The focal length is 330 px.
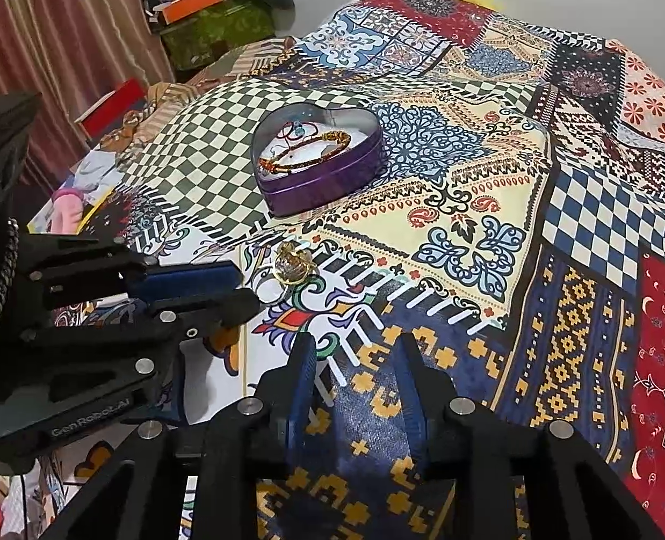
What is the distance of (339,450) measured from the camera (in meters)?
0.111

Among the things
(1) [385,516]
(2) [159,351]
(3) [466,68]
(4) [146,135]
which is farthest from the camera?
(4) [146,135]

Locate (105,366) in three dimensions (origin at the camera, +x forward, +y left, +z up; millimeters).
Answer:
(94, 81, -35)

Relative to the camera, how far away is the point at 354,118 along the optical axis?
235mm

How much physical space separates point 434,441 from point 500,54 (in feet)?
2.056

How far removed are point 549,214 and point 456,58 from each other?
1.361 ft

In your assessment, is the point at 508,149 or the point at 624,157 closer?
the point at 508,149

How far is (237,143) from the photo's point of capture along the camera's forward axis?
293mm

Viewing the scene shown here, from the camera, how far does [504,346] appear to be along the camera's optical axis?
0.132m

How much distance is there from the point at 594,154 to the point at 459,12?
466mm

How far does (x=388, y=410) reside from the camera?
0.394 ft

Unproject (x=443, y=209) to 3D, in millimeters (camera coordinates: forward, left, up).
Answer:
(176, -62, 34)

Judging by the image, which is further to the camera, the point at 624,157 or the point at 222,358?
the point at 624,157

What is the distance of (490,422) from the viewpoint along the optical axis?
68 millimetres

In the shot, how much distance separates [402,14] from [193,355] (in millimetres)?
618

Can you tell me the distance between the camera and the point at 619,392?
0.118 meters

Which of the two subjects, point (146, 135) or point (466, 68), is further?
point (146, 135)

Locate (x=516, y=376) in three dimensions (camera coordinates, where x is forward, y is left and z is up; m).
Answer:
(0.125, -0.080, -0.048)

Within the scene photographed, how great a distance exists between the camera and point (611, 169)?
0.225 metres

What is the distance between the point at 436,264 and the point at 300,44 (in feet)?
1.438

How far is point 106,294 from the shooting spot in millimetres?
136

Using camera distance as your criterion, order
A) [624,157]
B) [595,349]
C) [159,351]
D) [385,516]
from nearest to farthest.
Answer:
[385,516] < [159,351] < [595,349] < [624,157]

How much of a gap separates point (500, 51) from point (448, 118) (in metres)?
0.374
